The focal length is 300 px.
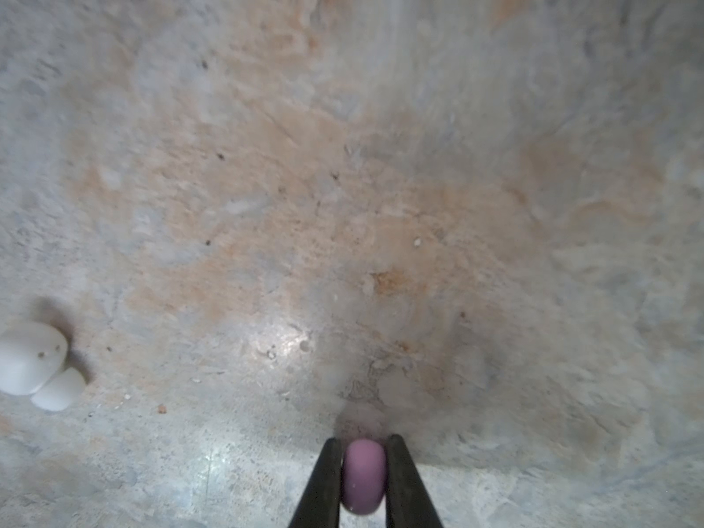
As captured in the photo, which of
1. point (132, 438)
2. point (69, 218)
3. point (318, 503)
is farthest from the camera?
point (132, 438)

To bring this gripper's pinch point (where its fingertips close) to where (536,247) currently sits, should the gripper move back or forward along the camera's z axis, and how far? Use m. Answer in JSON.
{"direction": "back", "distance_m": 0.021}

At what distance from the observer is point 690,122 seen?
6.1 cm

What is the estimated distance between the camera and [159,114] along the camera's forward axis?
0.245ft

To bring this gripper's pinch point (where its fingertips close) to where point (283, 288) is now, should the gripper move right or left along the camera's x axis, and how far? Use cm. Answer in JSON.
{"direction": "left", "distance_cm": 2.2}

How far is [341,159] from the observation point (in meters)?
0.072

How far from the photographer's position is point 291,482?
10.3 centimetres

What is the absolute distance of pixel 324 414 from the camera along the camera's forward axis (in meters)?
0.093

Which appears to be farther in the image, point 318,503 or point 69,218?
point 69,218

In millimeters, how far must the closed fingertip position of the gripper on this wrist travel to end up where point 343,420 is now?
11

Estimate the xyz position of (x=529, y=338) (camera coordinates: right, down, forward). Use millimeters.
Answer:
(48, 19, 78)

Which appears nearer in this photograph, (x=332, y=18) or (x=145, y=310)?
(x=332, y=18)

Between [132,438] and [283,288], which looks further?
[132,438]

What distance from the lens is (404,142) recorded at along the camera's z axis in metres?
0.069

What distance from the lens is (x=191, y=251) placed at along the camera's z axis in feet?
0.274

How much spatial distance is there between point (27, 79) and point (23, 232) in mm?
39

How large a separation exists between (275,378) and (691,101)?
0.384ft

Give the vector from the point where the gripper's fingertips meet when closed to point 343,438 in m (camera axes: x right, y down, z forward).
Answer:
(-0.006, -0.002, 0.002)

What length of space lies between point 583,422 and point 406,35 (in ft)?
0.346

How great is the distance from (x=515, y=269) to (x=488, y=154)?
27mm

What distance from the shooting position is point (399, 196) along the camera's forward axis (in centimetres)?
7.3

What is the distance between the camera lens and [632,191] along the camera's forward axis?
66mm

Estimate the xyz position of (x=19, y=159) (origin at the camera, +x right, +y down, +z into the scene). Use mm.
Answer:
(-88, -26, 83)

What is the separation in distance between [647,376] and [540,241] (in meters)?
0.048

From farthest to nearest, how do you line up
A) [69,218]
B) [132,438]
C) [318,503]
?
1. [132,438]
2. [69,218]
3. [318,503]

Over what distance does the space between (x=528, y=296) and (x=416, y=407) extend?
4.4 cm

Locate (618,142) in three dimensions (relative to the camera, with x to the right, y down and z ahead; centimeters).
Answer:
(5.8, -2.4, 6.4)
